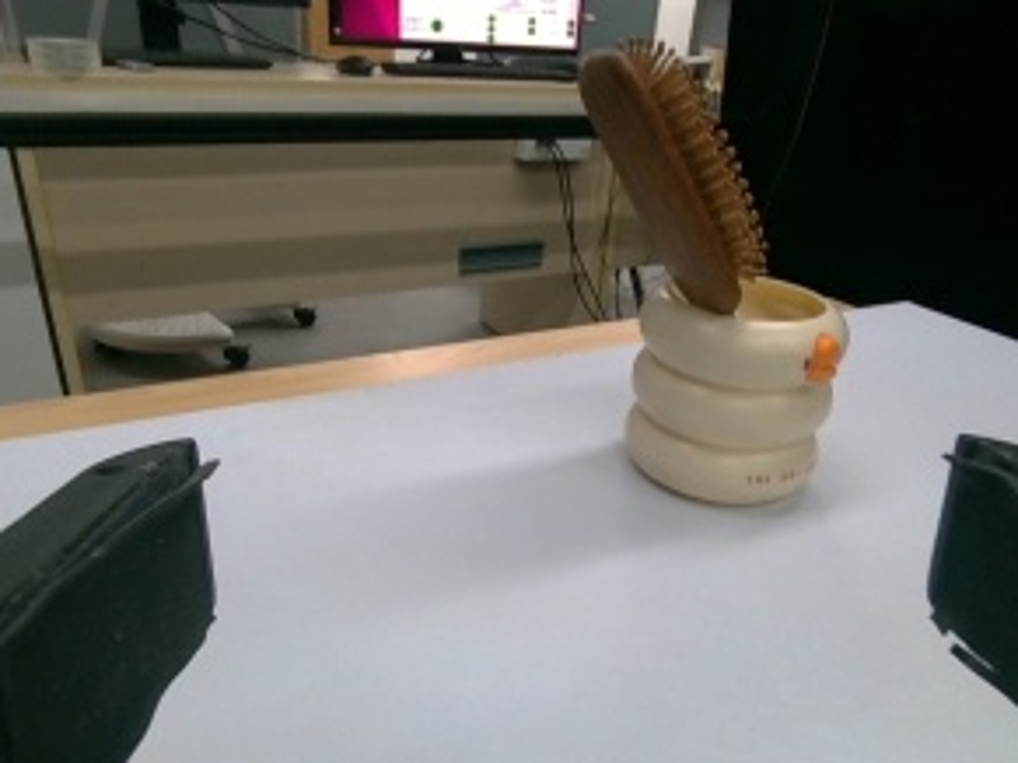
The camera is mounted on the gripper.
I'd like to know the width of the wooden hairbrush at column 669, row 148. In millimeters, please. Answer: 47 millimeters.
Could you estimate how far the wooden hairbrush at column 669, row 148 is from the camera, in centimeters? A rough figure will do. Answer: 31 centimeters.
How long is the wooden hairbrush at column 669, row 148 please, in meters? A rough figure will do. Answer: 0.11 meters.
